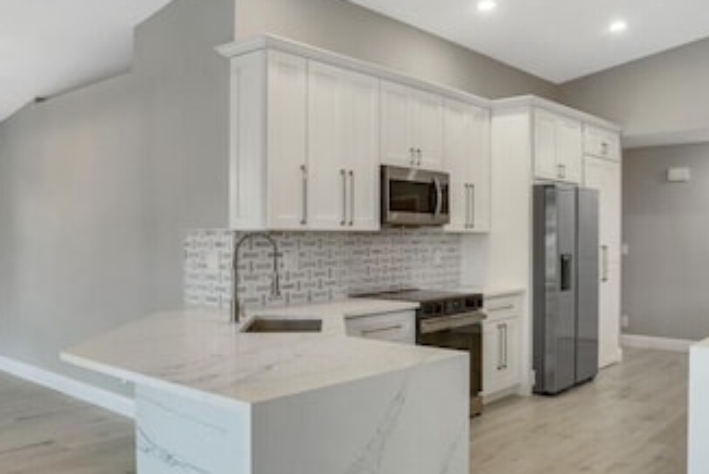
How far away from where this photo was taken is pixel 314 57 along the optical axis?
396cm

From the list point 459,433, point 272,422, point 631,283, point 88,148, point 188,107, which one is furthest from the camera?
point 631,283

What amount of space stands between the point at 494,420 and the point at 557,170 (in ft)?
7.03

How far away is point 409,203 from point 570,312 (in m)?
1.78

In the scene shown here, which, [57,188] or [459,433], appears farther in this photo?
[57,188]

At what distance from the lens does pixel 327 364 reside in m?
2.23

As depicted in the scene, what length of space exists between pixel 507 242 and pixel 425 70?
1.50 metres

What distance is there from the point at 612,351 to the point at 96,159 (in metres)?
4.87

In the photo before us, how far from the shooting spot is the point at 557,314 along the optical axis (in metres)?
5.20

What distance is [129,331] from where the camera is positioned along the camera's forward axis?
119 inches

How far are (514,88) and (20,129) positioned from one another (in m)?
4.54

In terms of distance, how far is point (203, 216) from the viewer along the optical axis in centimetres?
418

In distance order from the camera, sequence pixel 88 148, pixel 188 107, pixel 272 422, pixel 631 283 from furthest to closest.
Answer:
pixel 631 283, pixel 88 148, pixel 188 107, pixel 272 422

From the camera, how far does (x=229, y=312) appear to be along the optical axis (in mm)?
3839

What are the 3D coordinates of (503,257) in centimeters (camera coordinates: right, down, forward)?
(121, 17, 534)

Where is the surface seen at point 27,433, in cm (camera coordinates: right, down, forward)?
(-214, 130, 463)

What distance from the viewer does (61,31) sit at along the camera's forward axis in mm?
4705

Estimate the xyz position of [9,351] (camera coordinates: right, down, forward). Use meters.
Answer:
(-3.24, 1.08, 6.64)

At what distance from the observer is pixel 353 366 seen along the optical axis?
2.19m

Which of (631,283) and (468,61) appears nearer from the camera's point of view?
(468,61)

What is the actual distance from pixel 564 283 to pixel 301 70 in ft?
8.96

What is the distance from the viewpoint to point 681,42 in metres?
5.81

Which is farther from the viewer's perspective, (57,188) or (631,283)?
(631,283)
